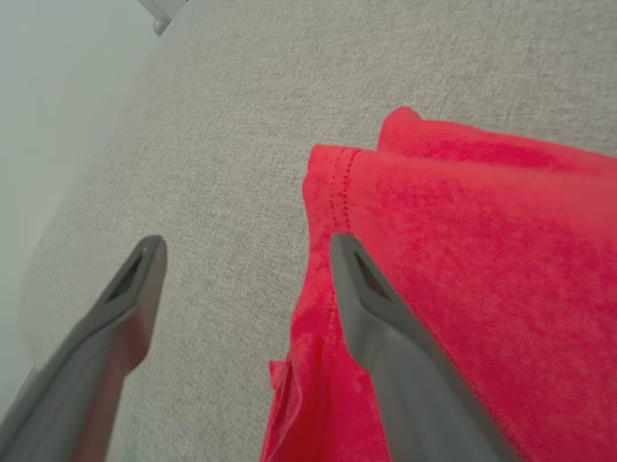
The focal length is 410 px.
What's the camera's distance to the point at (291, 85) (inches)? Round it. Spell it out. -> Eleven inches.
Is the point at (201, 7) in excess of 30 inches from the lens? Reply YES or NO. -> NO.
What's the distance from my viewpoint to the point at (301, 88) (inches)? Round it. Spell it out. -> Ten inches.
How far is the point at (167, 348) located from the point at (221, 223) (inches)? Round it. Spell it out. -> Three inches.
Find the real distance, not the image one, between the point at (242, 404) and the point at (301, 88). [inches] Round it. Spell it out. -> Eight inches.
